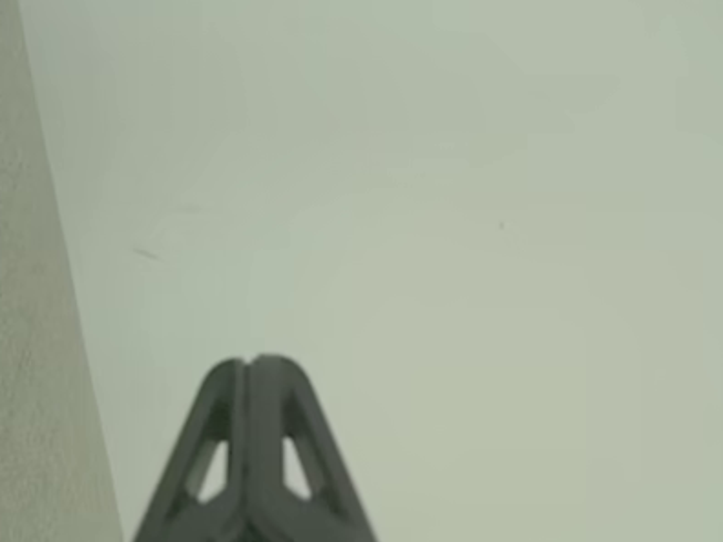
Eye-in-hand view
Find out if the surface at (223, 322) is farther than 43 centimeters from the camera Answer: yes
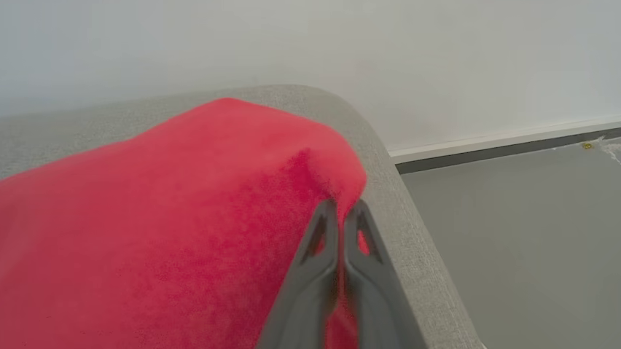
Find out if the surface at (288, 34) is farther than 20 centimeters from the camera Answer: yes
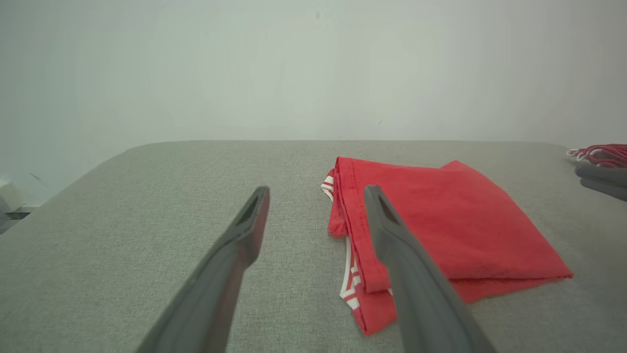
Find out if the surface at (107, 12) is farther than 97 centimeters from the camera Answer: no
